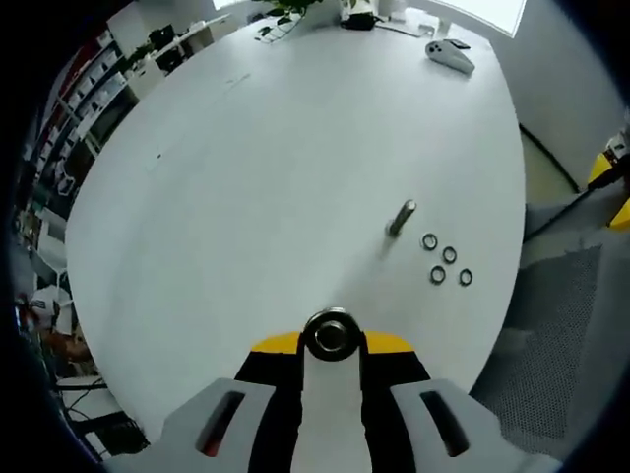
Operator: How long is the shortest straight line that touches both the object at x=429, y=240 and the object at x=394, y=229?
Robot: 0.027 m
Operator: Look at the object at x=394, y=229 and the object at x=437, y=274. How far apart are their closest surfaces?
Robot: 0.049 m
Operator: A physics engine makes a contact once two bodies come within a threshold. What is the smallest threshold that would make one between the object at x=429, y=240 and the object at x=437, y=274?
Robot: 0.017 m
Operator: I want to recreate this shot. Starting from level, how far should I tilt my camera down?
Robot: 71°
